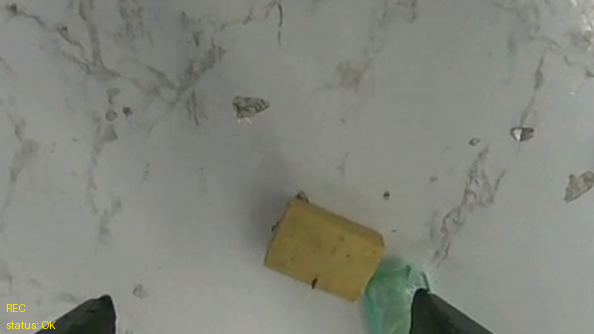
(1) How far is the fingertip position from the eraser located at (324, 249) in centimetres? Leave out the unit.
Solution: 5.8
